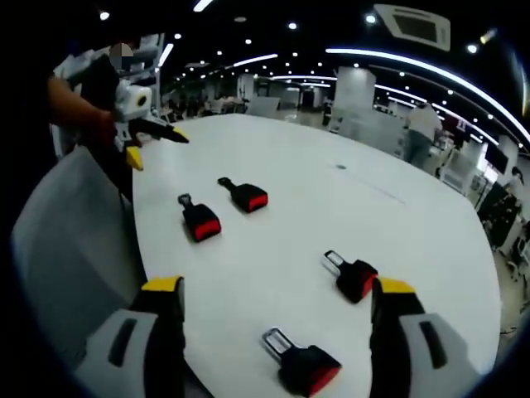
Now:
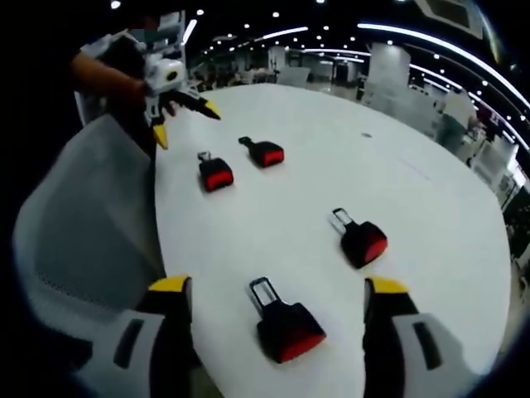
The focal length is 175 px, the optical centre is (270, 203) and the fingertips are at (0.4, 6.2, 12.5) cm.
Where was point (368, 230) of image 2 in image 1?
[361, 267]
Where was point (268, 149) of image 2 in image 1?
[252, 194]
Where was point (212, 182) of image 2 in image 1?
[199, 233]
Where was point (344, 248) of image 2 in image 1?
[340, 287]
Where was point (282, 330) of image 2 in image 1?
[306, 372]
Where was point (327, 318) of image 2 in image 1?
[338, 354]
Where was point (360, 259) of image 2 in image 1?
[357, 294]
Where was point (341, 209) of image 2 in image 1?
[332, 251]
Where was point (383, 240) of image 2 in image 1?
[374, 274]
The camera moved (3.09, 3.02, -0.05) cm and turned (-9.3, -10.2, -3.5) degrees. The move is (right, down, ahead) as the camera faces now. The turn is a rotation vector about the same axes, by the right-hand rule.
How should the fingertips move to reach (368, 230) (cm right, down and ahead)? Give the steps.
Same point in image 1: (361, 267)
Lens distortion: too large to triangulate
Estimated depth ~ 18.0 cm
Right of the camera ~ 11.5 cm
Down from the camera ~ 3.1 cm
From the fingertips = (right, down, depth) - fingertips = (11.5, 3.1, 18.0) - (0.4, 6.2, 12.5) = (11.1, -3.1, 5.5) cm
Between the fingers? no
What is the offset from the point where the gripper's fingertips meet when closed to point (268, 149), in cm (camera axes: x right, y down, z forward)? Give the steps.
Same point in image 1: (252, 194)
Lens distortion: small
With the camera's turn undone = (252, 194) rotated by (9.3, 10.2, 3.5) degrees = (285, 165)
Parallax in x = 285 - 268 = 17 px
Pixels from centre = 285 - 270 = 15 px
Depth = (focal length * move right - pixels from centre * move ahead) / parallax = (175 * 3.09 - 15 * (-0.05)) / 17 = (540.75 - (-0.75)) / 17 = 541.5 / 17 = 31.9 cm
Right of the camera ~ -0.3 cm
Down from the camera ~ -10.1 cm
From the fingertips = (right, down, depth) - fingertips = (-0.3, -10.1, 31.9) - (0.4, 6.2, 12.5) = (-0.7, -16.3, 19.4) cm
Between the fingers? no
